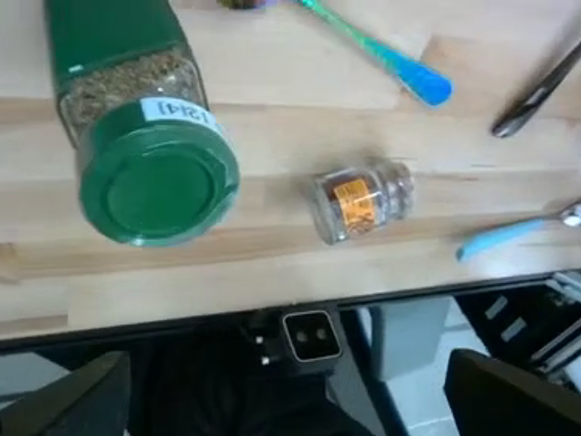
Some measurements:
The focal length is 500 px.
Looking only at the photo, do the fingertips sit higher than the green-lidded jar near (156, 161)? No.
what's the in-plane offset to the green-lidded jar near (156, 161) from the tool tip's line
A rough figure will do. 33 mm left, 41 mm up.
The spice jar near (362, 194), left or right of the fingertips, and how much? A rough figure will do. 56 mm right.
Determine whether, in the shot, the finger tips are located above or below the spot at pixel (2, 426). Above.
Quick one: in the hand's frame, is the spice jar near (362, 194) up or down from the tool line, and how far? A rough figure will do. 5 mm up.
